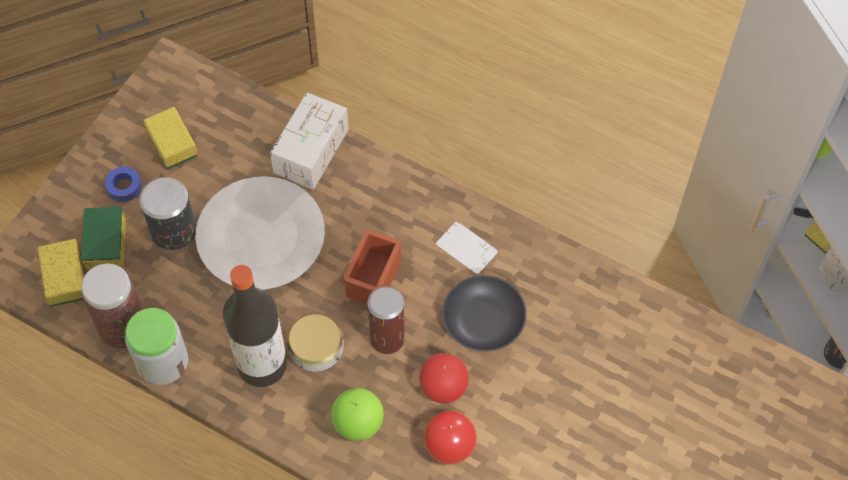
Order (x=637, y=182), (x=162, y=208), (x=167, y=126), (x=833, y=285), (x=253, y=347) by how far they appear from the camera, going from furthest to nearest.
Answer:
(x=637, y=182), (x=833, y=285), (x=167, y=126), (x=162, y=208), (x=253, y=347)

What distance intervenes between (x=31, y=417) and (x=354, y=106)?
1046 millimetres

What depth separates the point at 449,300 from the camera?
225.1 centimetres

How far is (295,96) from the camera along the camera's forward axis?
3.524 m

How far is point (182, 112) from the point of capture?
2437 mm

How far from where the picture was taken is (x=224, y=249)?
230.9cm

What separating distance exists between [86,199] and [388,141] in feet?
3.974

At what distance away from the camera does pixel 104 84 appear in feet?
10.736

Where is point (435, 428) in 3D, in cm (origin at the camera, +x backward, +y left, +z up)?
(-210.5, -1.7, -27.2)

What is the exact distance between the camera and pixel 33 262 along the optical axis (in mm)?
2303

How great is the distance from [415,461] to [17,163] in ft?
5.349

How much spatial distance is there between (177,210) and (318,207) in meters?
0.235

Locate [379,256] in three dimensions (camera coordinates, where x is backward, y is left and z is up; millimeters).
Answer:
(-2307, 70, -26)

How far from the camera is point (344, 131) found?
2404 millimetres

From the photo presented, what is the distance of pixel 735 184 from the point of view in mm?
2935

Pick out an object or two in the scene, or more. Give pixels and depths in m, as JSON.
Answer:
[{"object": "sponge", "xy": [170, 138], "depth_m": 2.371}, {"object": "jar", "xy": [156, 346], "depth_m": 2.108}]

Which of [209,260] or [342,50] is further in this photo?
[342,50]

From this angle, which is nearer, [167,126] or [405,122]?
[167,126]
